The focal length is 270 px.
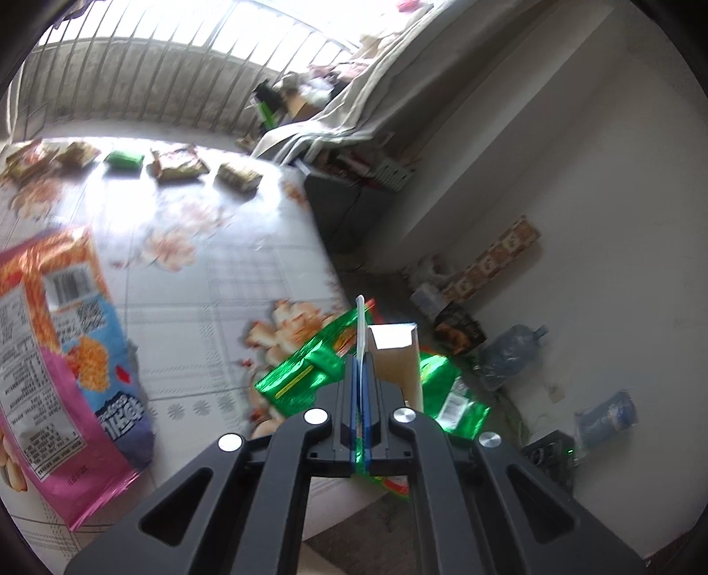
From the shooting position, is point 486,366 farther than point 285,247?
Yes

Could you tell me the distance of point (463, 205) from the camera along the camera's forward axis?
1.374 meters

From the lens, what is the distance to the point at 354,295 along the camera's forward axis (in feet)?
4.106

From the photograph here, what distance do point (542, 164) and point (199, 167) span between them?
1.812m

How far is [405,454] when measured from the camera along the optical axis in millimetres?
67

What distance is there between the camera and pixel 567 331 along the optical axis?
1.286 meters

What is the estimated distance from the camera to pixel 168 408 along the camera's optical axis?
0.572 feet

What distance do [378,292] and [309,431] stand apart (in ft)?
4.341

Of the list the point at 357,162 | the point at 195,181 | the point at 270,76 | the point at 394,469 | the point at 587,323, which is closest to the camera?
the point at 394,469

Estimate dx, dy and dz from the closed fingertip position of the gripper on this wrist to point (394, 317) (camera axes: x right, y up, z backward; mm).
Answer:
(201, -62, -1194)

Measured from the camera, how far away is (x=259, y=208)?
1.387 ft

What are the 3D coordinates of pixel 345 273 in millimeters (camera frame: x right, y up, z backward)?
(-41, 118, -1317)

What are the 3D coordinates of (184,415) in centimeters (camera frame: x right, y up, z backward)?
(-14.1, -9.8, -18.1)

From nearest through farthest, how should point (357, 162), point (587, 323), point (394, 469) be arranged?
point (394, 469) < point (357, 162) < point (587, 323)

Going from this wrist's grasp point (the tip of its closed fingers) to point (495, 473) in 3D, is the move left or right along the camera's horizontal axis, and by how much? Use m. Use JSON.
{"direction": "right", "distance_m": 0.036}

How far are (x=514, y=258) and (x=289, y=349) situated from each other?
147.9 centimetres

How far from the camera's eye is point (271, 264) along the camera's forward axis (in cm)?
35.9

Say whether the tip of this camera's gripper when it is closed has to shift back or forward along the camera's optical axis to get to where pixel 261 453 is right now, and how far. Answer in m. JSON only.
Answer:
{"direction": "back", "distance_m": 0.063}

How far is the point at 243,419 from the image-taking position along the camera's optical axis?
0.212 meters

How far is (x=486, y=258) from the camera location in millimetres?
1441

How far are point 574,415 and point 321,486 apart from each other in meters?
1.866

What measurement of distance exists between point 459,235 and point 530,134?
821 millimetres

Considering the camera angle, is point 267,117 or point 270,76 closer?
point 267,117

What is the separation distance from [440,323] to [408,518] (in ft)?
3.233

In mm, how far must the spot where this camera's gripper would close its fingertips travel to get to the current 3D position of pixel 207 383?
160

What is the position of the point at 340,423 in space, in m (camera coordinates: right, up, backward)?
(-0.004, -0.039, -0.078)

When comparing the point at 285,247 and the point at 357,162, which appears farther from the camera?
the point at 357,162
